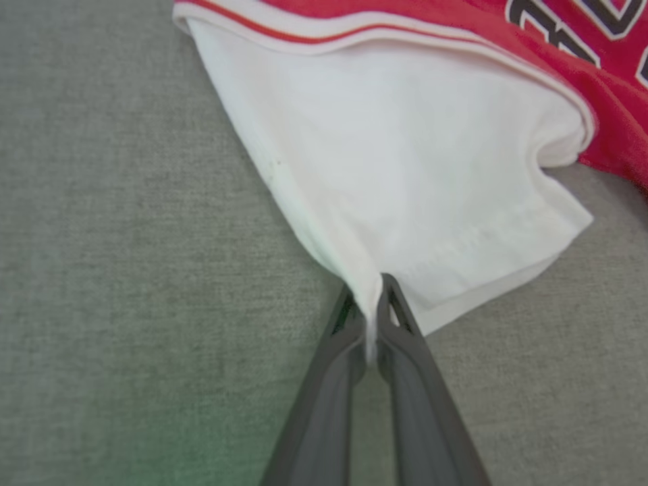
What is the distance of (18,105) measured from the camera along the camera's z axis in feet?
0.356

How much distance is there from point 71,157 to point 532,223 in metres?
0.136

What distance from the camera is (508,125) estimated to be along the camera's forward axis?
0.306ft

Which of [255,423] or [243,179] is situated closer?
[255,423]

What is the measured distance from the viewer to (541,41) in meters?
0.121

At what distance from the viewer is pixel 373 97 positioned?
109mm

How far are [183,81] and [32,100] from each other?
4.6 cm

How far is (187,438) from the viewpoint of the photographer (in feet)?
0.279

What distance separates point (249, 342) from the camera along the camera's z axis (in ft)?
0.303

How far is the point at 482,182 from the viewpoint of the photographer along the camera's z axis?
93 millimetres

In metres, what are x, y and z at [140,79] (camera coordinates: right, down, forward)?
(-0.061, -0.055, 0.116)

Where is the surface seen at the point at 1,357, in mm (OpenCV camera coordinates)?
(-78, 28, 86)

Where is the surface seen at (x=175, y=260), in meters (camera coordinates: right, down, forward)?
(-0.041, 0.005, 0.097)

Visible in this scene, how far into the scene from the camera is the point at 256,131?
0.341 feet

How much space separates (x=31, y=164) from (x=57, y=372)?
61mm

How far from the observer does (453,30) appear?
0.105 metres

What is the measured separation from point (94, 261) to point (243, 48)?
0.262 ft

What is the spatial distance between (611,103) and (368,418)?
0.454 feet

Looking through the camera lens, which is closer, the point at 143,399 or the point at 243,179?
the point at 143,399

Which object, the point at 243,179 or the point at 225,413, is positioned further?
the point at 243,179

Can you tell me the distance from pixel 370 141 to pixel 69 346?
100mm
